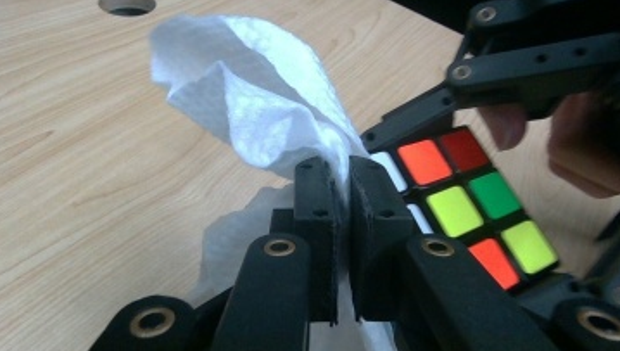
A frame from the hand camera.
Work out how far the white wet wipe @ (247, 99) is from the camera's viewpoint. Roughly is fine. Answer: Maybe 4 inches.
What is the distance between the camera and point (425, 40)? Roughly is fine. Answer: Estimated at 16 inches.
Of point (299, 87) and the cube @ (477, 203), is the latter farther from the camera? Answer: Yes
